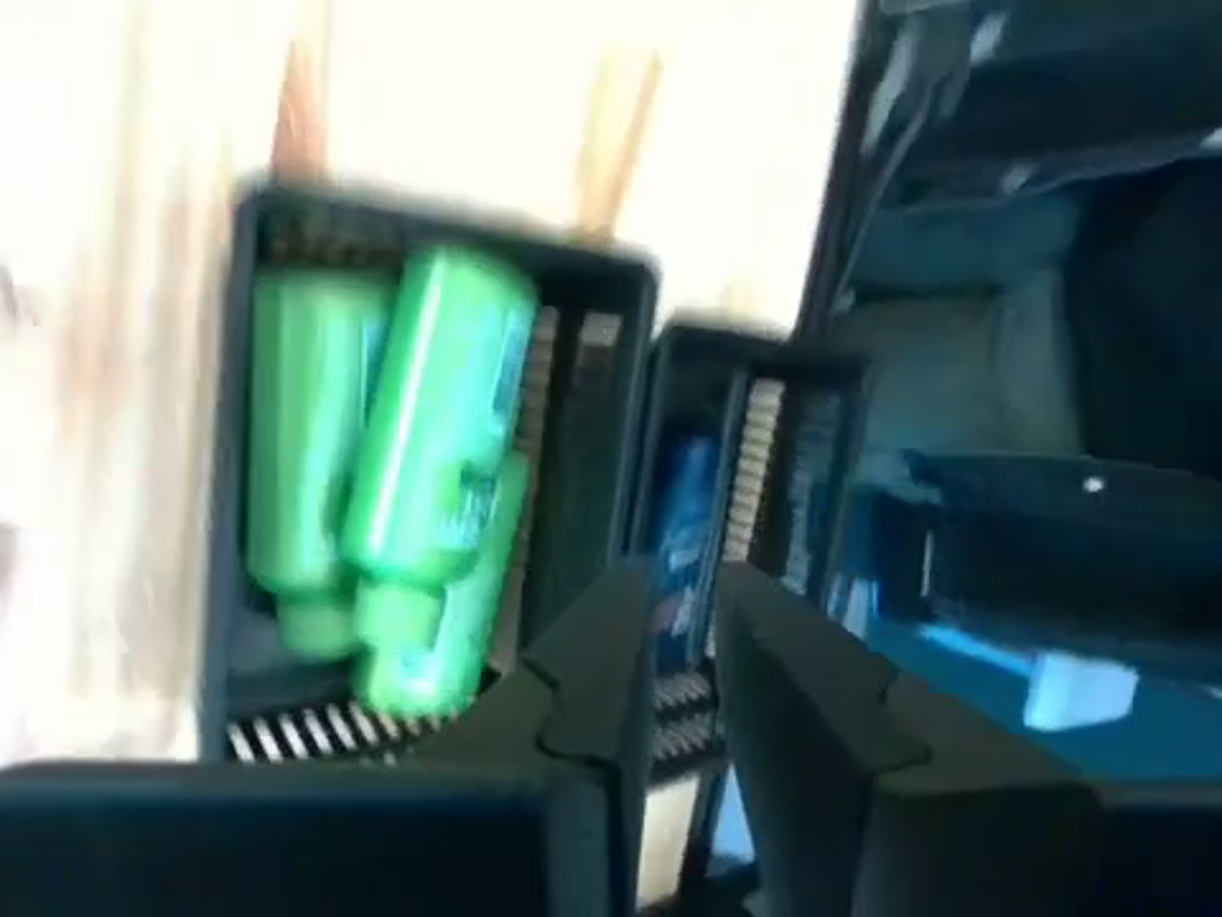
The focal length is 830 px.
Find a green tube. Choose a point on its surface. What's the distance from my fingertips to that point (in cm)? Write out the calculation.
Where the fingertips would meet: at (684, 609), depth ≈ 11.0 cm
Green tube: at (464, 304), depth ≈ 20.2 cm
Ahead = object depth - fingertip depth = 20.2 - 11.0 = 9.2 cm
Right of the fingertips ≈ -4.5 cm
Down from the fingertips ≈ -5.8 cm
Distance = √(ahead² + right² + down²) = √(9.2² + (-4.5)² + (-5.8)²) = 11.8 cm
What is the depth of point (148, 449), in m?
0.20
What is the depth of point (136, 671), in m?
0.21
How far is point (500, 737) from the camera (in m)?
0.06
